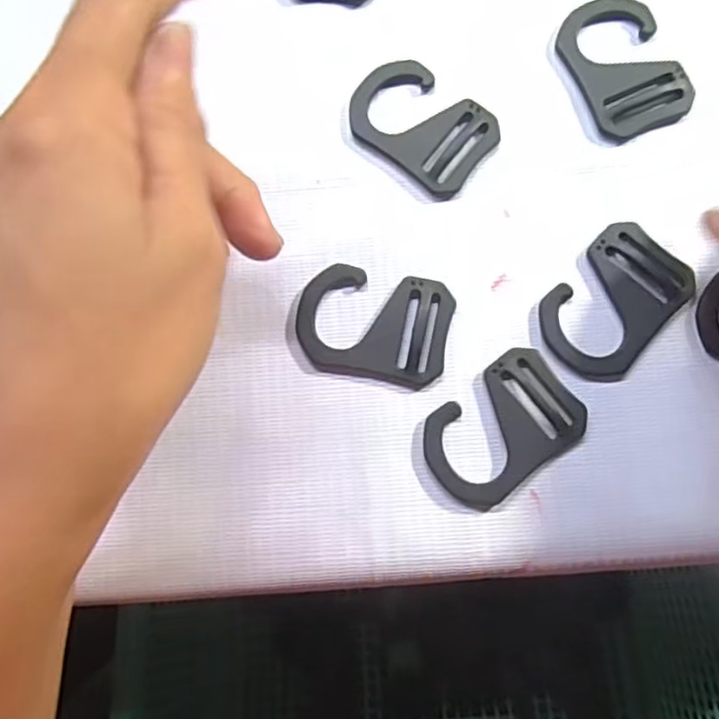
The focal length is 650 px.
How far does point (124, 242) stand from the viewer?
0.425ft

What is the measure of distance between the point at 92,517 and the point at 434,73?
0.18 m

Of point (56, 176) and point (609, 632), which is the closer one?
point (56, 176)

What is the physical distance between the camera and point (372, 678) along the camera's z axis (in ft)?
1.32

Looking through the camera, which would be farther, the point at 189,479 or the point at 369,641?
the point at 369,641

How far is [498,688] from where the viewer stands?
0.40 metres

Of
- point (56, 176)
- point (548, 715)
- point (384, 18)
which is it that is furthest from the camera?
point (548, 715)

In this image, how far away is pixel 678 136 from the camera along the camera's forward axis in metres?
0.21

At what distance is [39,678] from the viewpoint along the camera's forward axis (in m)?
0.17

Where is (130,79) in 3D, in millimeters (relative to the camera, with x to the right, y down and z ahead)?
(-51, -63, 143)

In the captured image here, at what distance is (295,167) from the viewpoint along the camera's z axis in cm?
22.2

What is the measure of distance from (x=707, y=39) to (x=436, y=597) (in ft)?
1.09

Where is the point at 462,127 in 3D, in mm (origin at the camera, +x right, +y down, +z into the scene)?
(35, -79, 216)

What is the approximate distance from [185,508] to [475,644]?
26.1cm

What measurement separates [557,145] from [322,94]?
8.4 centimetres

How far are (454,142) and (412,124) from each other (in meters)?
0.02

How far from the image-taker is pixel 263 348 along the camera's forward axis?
216mm

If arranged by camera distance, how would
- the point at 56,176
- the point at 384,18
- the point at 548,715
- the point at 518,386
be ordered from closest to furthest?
the point at 56,176, the point at 518,386, the point at 384,18, the point at 548,715

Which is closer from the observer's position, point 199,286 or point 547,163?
point 199,286

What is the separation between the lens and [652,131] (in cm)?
21.5

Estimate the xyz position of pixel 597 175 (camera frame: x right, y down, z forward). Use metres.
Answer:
(0.081, -0.063, 0.216)

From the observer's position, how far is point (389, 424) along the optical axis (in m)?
0.21

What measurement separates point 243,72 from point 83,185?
119 millimetres
